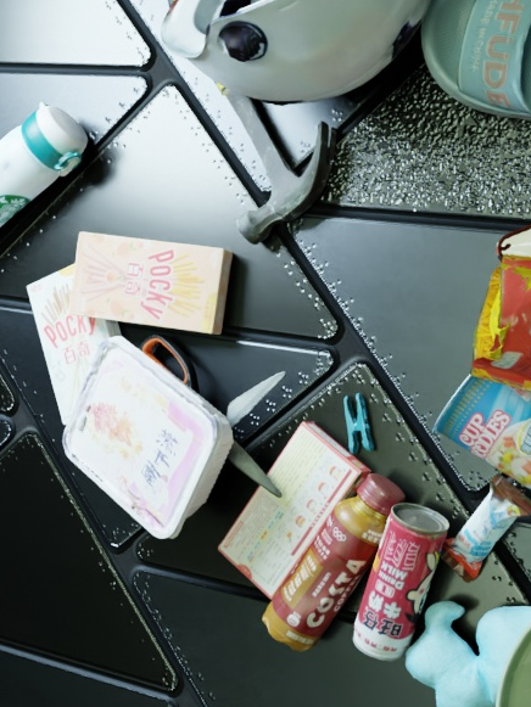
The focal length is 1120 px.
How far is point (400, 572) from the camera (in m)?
0.962
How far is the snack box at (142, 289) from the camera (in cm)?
110.4
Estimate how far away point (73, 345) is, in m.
1.144
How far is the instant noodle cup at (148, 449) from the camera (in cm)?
106.7
